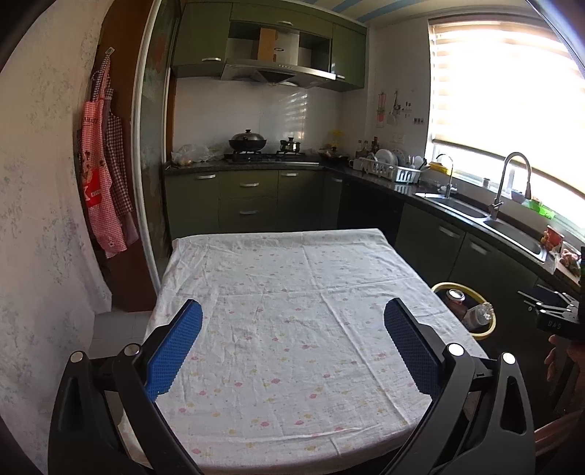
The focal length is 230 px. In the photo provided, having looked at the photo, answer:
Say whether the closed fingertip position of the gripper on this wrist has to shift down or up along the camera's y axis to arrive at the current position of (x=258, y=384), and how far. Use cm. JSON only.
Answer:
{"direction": "down", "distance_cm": 15.4}

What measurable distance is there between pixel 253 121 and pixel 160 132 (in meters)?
0.89

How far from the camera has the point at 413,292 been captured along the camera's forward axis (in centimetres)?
44.7

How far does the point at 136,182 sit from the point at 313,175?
52.21 inches

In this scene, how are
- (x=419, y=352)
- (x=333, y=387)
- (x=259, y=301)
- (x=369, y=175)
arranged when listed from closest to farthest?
1. (x=419, y=352)
2. (x=333, y=387)
3. (x=259, y=301)
4. (x=369, y=175)

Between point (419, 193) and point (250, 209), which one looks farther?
point (250, 209)

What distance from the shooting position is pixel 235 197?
1630mm

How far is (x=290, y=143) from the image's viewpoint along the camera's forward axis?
1.83m

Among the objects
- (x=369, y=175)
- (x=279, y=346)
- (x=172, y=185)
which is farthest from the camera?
(x=369, y=175)

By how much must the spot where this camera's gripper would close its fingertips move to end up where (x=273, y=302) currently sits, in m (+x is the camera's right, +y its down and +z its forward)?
(-0.030, 0.079, 0.274)

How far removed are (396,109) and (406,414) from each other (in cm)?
205.9

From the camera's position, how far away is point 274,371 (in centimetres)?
27.2

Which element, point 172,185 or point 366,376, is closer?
point 366,376

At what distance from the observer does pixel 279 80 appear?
1.60 meters

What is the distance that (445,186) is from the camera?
47.59 inches

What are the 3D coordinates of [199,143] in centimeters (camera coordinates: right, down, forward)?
(-81.3, -87.6, 178.4)

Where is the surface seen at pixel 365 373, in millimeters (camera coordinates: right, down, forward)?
(108, 191, 270)

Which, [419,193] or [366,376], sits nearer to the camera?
[366,376]

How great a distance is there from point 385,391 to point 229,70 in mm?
2025

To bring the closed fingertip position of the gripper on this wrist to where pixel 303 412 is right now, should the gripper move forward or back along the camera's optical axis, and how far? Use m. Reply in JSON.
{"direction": "forward", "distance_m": 0.086}

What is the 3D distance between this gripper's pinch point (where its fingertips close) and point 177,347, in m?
0.07

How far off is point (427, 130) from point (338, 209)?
971 mm

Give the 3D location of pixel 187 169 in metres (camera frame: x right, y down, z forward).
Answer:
(-0.725, -0.503, 1.422)

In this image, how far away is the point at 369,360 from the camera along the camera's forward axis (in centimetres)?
29.1

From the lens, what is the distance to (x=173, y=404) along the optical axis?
19.9 cm

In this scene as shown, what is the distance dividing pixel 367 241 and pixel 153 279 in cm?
108.9

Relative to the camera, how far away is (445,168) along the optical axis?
1.24m
